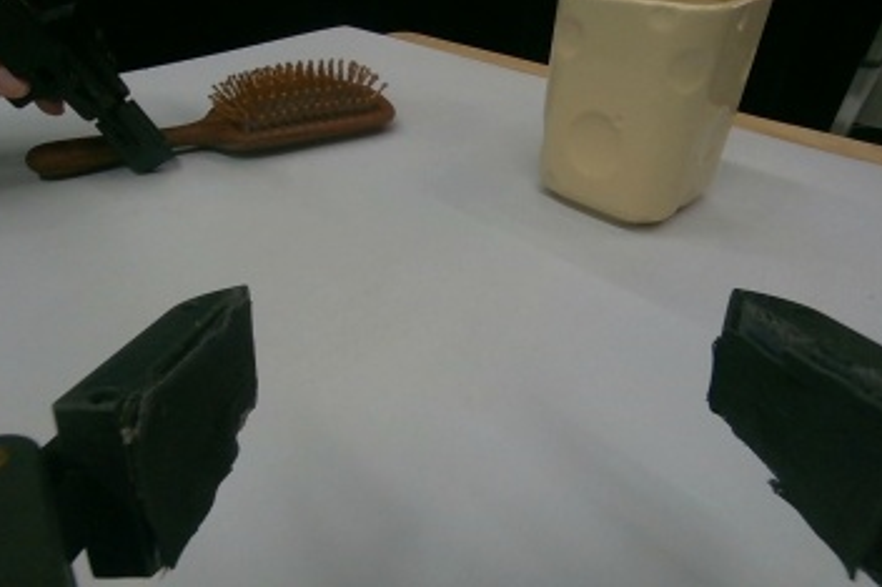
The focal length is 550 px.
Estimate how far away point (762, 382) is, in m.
0.078
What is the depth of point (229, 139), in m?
0.360
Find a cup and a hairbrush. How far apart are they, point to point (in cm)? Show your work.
Cup: pixel (650, 99), depth ≈ 24.7 cm
Hairbrush: pixel (274, 109), depth ≈ 36.5 cm
Difference in the image plane ≈ 20.7 cm
Depth difference = 36.5 − 24.7 = 11.8 cm
Straight-line distance = √(difference in the image plane² + depth difference²) = √(20.7² + 11.8²) = 23.8 cm
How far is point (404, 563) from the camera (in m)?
0.153
